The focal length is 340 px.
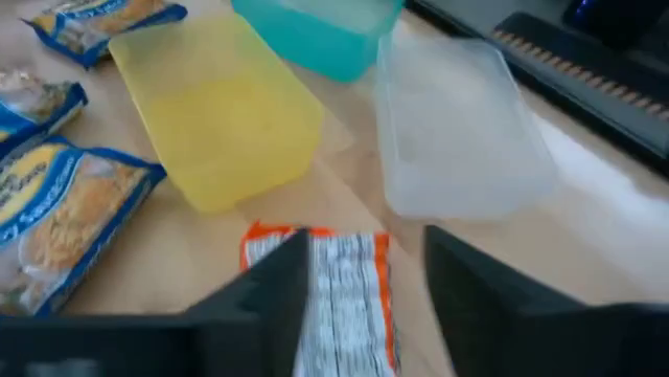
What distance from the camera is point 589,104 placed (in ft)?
1.307

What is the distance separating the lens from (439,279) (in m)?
0.092

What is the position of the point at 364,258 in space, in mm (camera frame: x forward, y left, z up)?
(257, -22, -51)

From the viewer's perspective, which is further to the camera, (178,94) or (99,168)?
(178,94)

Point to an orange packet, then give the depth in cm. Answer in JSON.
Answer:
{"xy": [333, 298], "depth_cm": 23.7}

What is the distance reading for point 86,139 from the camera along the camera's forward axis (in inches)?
12.31

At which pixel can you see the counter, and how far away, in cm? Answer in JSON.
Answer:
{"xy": [188, 251], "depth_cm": 25.8}

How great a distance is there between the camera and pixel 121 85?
35.9 centimetres

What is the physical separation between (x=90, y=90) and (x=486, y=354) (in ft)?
1.387

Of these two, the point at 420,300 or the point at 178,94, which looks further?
the point at 178,94

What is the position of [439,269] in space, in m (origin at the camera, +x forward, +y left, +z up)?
(0.092, -0.028, -0.022)

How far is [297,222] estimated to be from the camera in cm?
28.2

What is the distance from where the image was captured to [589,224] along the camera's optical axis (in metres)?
0.303

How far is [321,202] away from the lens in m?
0.295

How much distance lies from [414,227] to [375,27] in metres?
0.224

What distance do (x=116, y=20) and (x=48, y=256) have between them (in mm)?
283

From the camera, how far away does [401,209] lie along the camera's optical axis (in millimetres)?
291

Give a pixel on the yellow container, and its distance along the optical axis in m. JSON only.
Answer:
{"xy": [218, 105], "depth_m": 0.353}

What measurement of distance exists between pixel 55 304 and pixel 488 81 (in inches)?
16.31

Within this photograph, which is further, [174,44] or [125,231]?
[174,44]
